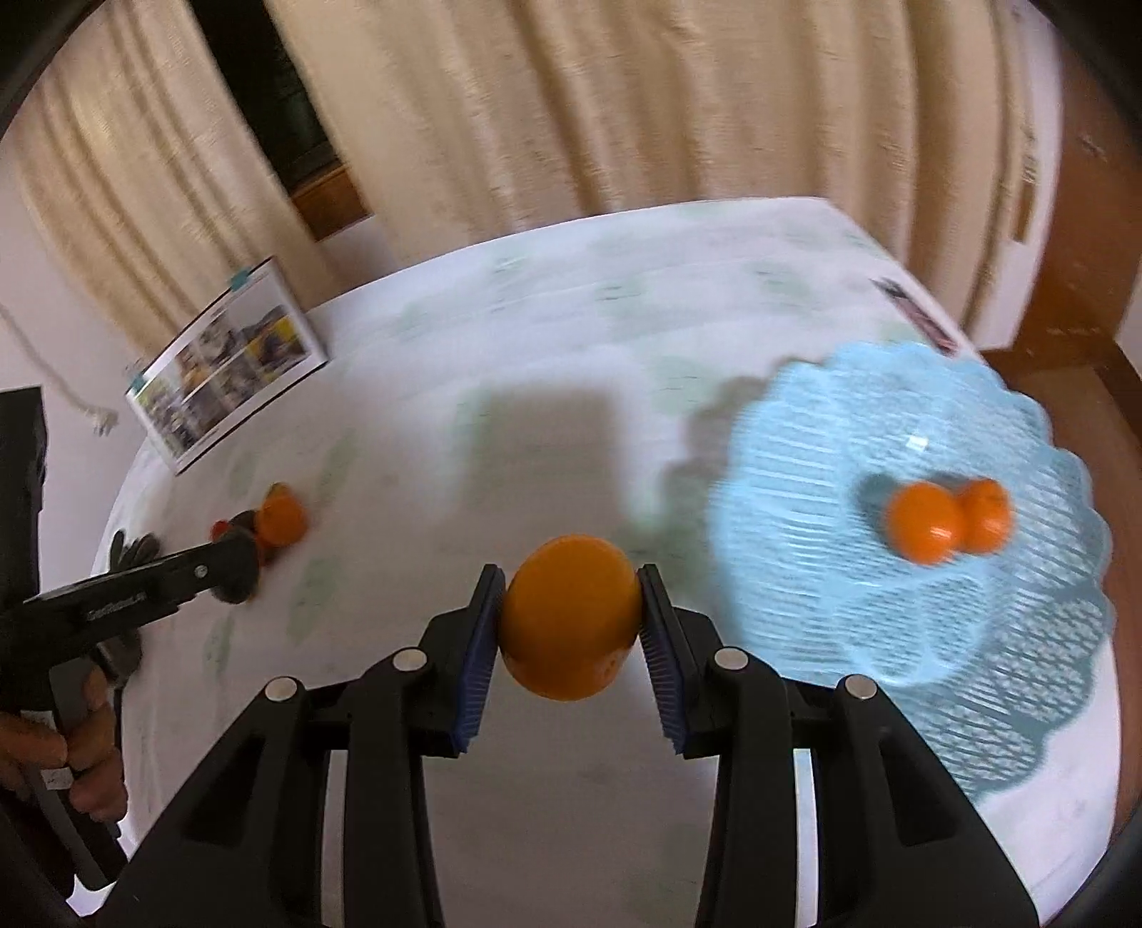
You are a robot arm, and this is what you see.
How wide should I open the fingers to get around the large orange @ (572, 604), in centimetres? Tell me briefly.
The breadth of the large orange @ (572, 604) is about 3.4 cm.

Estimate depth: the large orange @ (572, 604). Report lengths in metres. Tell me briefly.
The z-distance from the camera to the large orange @ (572, 604) is 0.100 m.

